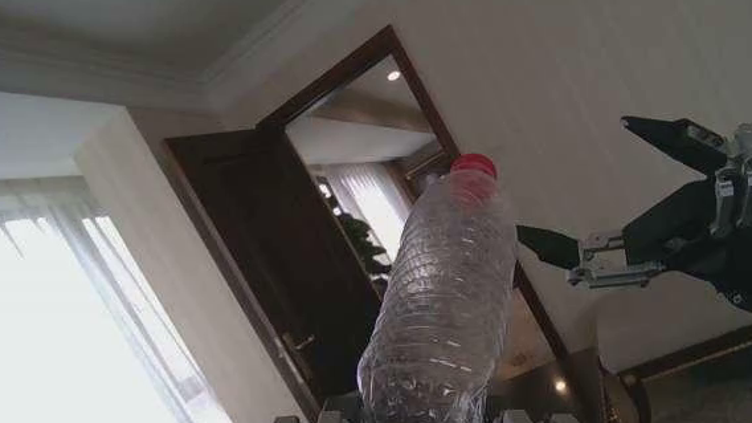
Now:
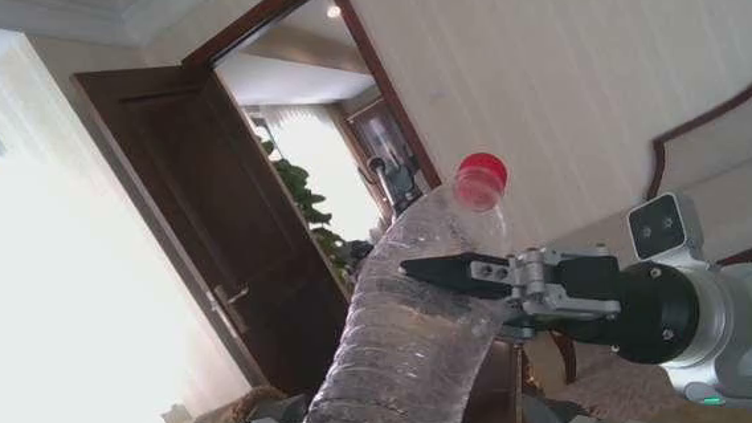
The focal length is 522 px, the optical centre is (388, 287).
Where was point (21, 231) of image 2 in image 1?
[108, 282]
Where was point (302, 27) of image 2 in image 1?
[366, 90]
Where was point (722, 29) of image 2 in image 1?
out of view
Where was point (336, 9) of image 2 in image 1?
[397, 73]
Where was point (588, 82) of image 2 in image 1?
hidden
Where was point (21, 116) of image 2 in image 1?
[117, 178]
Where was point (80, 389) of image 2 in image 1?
out of view
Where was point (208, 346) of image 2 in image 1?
[275, 392]
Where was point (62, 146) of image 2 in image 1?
[150, 204]
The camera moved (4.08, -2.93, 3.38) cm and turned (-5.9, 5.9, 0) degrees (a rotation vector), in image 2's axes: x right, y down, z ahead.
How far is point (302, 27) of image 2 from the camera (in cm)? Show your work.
Same point in image 1: (366, 90)
Lens distortion: small
Corrected for the turn = (366, 90) rotated by (5.9, -5.9, 0) degrees = (309, 23)
Shift in x = 309 - 302 = 7 px, too small to triangulate
Depth ~ 271.5 cm
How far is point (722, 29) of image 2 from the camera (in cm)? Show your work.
Same point in image 1: out of view, so can't triangulate
Depth ~ 207.6 cm
